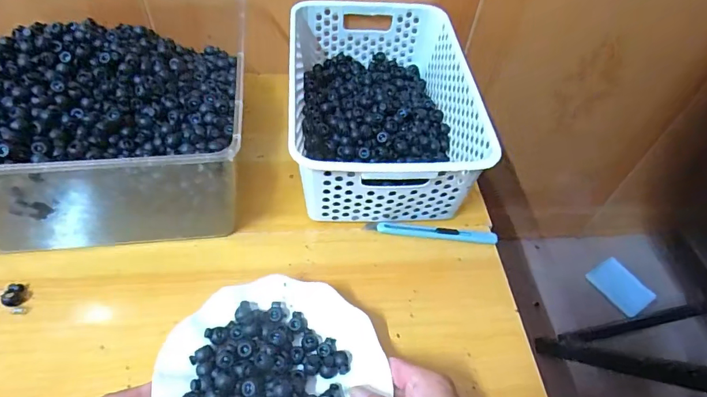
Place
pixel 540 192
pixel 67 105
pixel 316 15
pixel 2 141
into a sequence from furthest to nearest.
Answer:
pixel 540 192 > pixel 316 15 > pixel 67 105 > pixel 2 141

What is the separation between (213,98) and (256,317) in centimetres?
25.1

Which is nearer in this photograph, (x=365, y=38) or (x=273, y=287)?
(x=273, y=287)

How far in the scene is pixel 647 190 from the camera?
107.9 cm

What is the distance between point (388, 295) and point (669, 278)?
3.166 feet

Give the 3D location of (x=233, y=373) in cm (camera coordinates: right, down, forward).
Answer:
(-9.7, 14.1, 35.3)

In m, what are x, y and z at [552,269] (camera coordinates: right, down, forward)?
(0.520, 0.187, 1.148)

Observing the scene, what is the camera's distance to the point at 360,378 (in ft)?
1.236

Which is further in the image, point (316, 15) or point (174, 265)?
point (316, 15)

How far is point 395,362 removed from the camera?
36.9cm

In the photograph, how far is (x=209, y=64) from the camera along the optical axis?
55.6cm

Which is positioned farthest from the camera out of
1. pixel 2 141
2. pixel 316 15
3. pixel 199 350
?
pixel 316 15

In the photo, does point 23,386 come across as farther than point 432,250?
No

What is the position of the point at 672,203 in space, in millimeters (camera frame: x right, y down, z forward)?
(738, 11, 1020)

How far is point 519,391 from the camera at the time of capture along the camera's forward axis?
1.302ft

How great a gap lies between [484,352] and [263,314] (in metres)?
0.212

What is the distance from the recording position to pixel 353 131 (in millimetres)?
508

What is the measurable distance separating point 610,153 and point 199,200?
1101 mm

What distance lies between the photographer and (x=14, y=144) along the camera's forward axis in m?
0.413

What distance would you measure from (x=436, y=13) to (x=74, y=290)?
1.767ft

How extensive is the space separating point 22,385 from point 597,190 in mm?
1304

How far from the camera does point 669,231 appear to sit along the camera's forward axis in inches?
41.09

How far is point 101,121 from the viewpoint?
463mm
